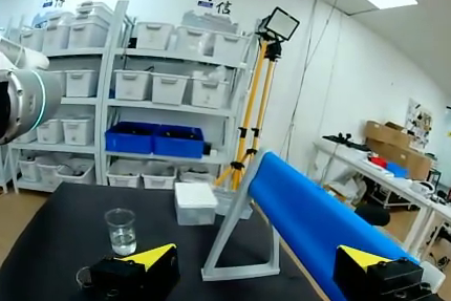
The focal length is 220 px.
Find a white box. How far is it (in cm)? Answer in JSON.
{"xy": [196, 200], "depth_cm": 55.9}
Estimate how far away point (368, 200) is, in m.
3.031
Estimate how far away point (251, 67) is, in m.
1.683
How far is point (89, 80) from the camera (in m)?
1.302
